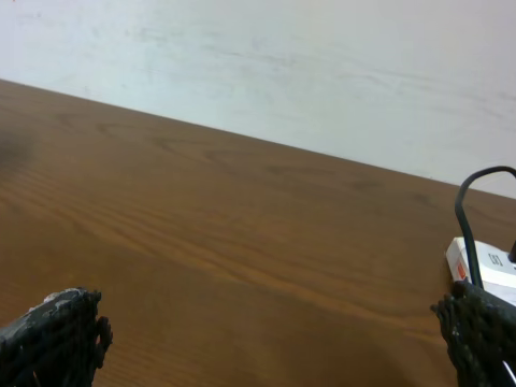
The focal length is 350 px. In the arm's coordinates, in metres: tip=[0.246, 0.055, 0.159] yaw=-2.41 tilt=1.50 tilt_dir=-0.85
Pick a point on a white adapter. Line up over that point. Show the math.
White adapter: pixel (515, 281)
Spot straight below the gripper: below the image
Offset right in the image ≈ 0.238 m
Offset up in the image ≈ 0.166 m
Image right, in the arm's axes = (cos(yaw), sin(yaw)) = (cos(-2.41), sin(-2.41)) = (-0.744, -0.668)
Image up, in the arm's axes = (-sin(yaw), cos(yaw)) = (0.668, -0.744)
Move = offset right × image right + offset up × image up = 0.238 × (-0.744, -0.668) + 0.166 × (0.668, -0.744) = (-0.066, -0.282) m
Goal = tip + move = (0.246, 0.055) + (-0.066, -0.282) = (0.180, -0.227) m
Length of the move = √((-0.066)² + (-0.282)²) = 0.290 m
Lined up before moving (within 0.02 m)? 0.290 ≥ 0.02, so no
